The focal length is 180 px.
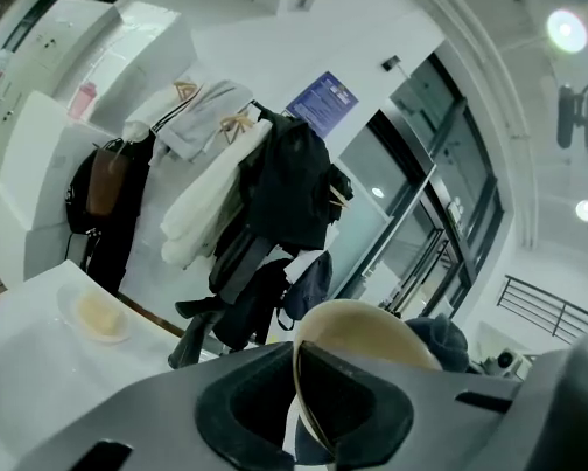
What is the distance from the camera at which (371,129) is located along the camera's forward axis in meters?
1.570

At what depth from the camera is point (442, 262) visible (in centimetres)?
203.0

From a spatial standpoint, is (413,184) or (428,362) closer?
(428,362)

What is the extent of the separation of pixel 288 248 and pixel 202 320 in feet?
2.099

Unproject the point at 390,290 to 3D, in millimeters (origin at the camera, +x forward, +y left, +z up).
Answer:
(1827, -1125, -619)

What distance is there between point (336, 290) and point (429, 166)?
5.546 feet

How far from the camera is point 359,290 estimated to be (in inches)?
66.54

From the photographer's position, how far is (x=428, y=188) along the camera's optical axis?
5.590 ft

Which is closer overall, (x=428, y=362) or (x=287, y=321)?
(x=428, y=362)

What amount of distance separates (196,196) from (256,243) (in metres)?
0.289

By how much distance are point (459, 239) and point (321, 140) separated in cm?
248.2

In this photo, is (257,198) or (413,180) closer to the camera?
(257,198)

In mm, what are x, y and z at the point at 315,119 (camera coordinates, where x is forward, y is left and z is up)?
(1005, -131, 720)

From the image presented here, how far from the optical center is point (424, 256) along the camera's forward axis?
189.9 centimetres

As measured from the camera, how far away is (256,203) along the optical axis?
60.5 cm

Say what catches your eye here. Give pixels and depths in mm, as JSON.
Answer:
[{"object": "white garment", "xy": [210, 185], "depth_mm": 583}, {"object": "tan round bowl", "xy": [375, 327], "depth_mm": 126}]

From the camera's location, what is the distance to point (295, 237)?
0.658m

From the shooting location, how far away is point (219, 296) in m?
0.707
